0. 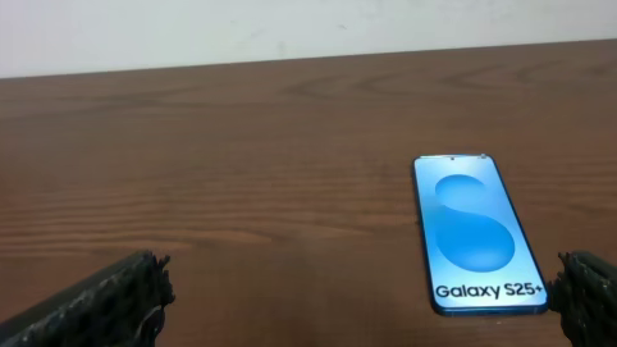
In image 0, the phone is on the right.
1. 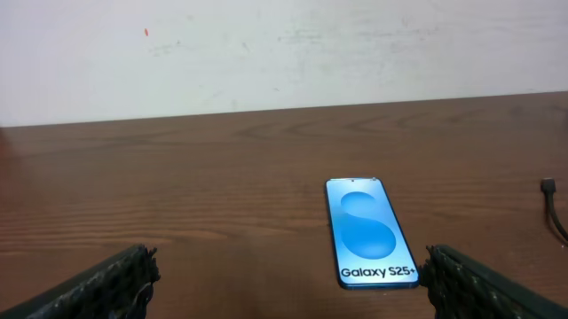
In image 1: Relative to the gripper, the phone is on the right.
